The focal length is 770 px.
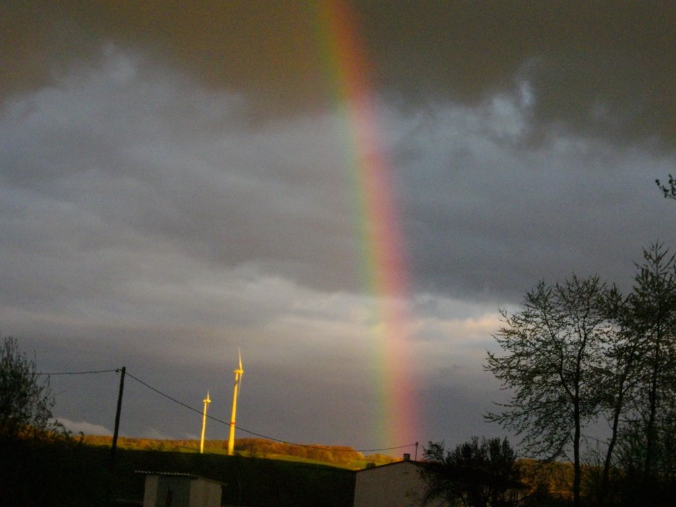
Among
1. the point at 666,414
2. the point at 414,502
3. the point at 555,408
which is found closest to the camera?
the point at 666,414

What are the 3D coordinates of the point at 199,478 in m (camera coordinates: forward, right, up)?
(53.09, -9.49, -15.42)

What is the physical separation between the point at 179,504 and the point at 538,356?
98.2 feet

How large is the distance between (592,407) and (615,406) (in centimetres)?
176

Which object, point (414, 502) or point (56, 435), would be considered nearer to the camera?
point (56, 435)

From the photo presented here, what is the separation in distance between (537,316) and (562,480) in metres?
7.08

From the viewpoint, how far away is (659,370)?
27.2m

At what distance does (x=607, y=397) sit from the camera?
1179 inches

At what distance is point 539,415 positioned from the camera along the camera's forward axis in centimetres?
3225

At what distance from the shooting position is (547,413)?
105ft

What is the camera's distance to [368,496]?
68.1m

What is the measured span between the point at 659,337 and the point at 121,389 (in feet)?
114

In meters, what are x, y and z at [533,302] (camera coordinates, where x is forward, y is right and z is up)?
(34.03, 8.58, -2.13)

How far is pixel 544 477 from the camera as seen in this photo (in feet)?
118

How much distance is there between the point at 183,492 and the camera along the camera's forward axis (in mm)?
52562

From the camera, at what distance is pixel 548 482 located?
36.8 metres

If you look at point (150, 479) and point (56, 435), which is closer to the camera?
point (56, 435)

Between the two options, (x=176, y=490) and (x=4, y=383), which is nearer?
(x=4, y=383)

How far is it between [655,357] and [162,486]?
36.9 meters

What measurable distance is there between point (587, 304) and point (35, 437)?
23715mm

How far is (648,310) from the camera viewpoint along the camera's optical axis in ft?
91.2

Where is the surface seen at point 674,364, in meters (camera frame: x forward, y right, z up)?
(26.62, 11.57, -3.80)

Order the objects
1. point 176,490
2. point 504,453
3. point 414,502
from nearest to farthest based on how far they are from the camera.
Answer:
point 504,453, point 176,490, point 414,502
